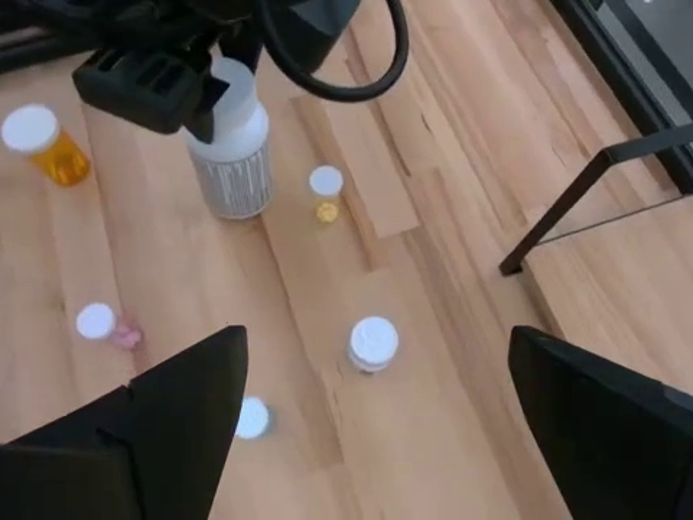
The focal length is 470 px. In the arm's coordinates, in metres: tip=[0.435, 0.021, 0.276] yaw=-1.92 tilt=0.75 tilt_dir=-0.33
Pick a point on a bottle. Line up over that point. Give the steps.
Bottle: at (233, 158)
Where the gripper would land: (357, 423)
Offset right in the image ~ -0.092 m
Offset up in the image ~ 0.179 m
Image right, in the arm's axes = (cos(yaw), sin(yaw)) = (cos(-1.92), sin(-1.92)) = (-0.342, -0.940)
Image up, in the arm's axes = (-sin(yaw), cos(yaw)) = (0.940, -0.342)
Move = offset right * image right + offset up * image up = -0.092 * (-0.342, -0.940) + 0.179 * (0.940, -0.342) = (0.200, 0.025) m
New position = tip + move = (0.435, 0.021) + (0.200, 0.025) = (0.635, 0.046) m
Distance to move = sqrt(0.200**2 + 0.025**2) = 0.202 m
Lined up before moving (within 0.02 m)? 0.202 >= 0.02, so no
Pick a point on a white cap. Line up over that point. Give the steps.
White cap: at (31, 129)
Where the gripper would land: (357, 423)
Offset right in the image ~ -0.270 m
Offset up in the image ~ 0.224 m
Image right, in the arm's axes = (cos(yaw), sin(yaw)) = (cos(-1.92), sin(-1.92)) = (-0.342, -0.940)
Image up, in the arm's axes = (-sin(yaw), cos(yaw)) = (0.940, -0.342)
Move = offset right * image right + offset up * image up = -0.270 * (-0.342, -0.940) + 0.224 * (0.940, -0.342) = (0.303, 0.177) m
New position = tip + move = (0.435, 0.021) + (0.303, 0.177) = (0.738, 0.198) m
Distance to move = sqrt(0.303**2 + 0.177**2) = 0.351 m
Lined up before moving (within 0.02 m)? 0.351 >= 0.02, so no
